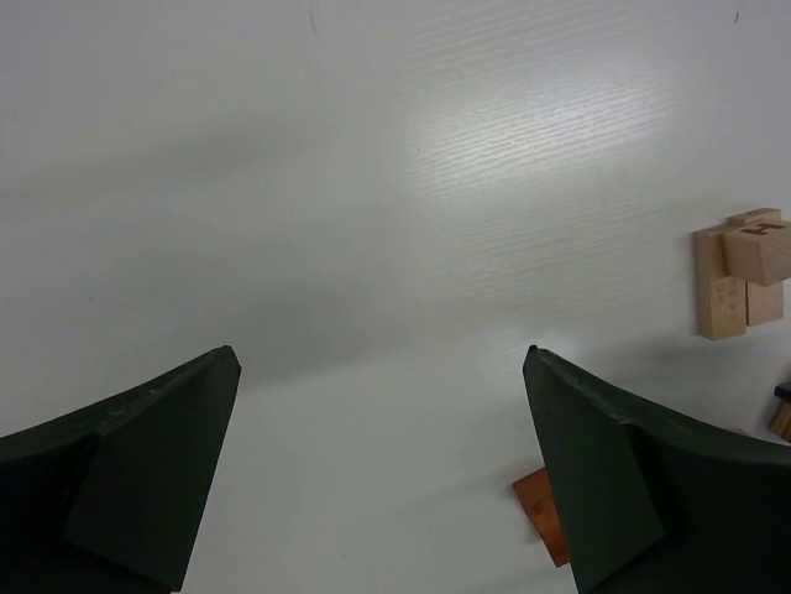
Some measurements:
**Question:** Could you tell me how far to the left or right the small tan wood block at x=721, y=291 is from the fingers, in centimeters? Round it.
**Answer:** Right by 22 cm.

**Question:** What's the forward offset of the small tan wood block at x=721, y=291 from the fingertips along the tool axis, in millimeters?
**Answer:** 122 mm.

